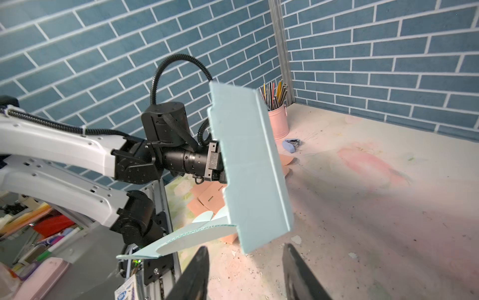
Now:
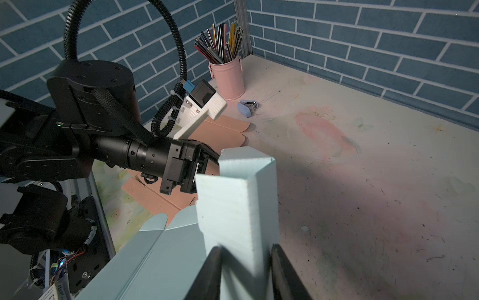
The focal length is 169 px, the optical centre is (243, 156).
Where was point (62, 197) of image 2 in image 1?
[150, 201]
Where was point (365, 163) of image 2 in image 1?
[420, 195]
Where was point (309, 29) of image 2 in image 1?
[347, 79]
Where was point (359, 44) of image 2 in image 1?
[399, 86]
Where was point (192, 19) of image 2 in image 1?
[248, 81]
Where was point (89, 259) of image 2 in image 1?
[159, 260]
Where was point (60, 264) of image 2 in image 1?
[139, 261]
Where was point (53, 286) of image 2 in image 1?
[133, 276]
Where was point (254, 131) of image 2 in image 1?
[297, 164]
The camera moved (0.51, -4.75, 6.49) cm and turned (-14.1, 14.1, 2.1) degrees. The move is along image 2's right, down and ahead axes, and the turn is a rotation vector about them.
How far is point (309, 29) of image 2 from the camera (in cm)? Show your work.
In image 1: (347, 79)
Lens distortion: small, but non-square pixels can throw off triangulation
Estimated depth: about 53.3 cm
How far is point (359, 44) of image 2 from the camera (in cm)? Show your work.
In image 1: (399, 86)
Lens distortion: small, but non-square pixels can throw off triangulation
Estimated depth: about 45.8 cm
